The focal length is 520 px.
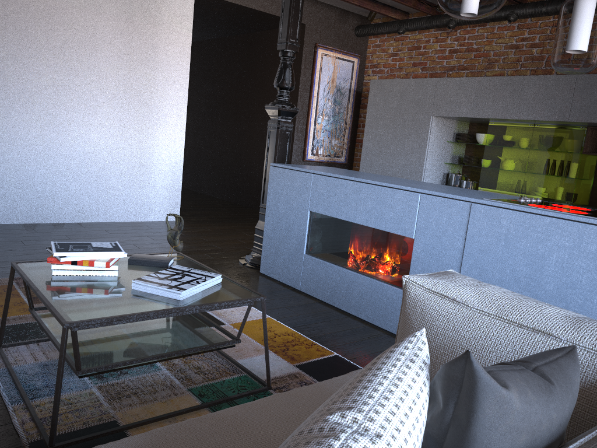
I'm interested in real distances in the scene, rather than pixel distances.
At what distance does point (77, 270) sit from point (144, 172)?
11.5 feet

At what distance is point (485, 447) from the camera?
26.9 inches

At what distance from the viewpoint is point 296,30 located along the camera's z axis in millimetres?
3923

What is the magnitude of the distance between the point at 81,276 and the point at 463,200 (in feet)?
5.85

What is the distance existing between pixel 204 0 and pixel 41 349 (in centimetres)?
458

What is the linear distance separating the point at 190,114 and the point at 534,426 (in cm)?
848

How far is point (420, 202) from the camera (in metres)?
2.76

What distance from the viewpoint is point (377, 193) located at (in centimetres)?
298

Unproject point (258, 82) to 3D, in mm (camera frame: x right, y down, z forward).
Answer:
(-549, -1991, 7112)

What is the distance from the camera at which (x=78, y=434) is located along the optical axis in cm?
169

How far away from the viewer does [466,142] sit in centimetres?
561

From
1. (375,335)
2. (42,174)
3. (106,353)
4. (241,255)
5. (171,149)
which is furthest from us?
(171,149)

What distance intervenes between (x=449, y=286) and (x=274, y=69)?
580cm

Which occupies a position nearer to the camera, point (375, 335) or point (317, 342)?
point (317, 342)

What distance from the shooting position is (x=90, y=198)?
201 inches

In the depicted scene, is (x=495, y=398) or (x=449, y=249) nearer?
(x=495, y=398)

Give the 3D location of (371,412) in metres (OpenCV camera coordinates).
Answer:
(0.09, 0.23, 0.64)

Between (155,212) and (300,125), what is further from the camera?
(300,125)

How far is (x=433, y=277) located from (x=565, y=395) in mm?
800

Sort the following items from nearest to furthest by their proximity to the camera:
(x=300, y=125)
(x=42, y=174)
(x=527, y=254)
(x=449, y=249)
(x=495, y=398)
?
(x=495, y=398), (x=527, y=254), (x=449, y=249), (x=42, y=174), (x=300, y=125)

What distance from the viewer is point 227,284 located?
7.08ft

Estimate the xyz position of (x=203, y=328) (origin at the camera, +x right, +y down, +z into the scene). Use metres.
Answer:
(-0.40, 0.43, 2.21)

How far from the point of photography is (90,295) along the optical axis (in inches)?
72.6
